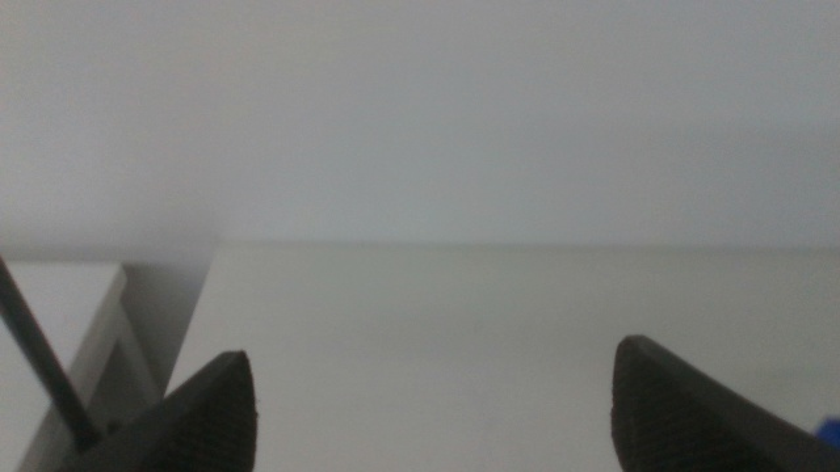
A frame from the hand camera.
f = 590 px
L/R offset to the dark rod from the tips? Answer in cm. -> Left: 29.4 cm.
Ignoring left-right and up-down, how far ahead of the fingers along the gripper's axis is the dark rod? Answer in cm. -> 28.2 cm.
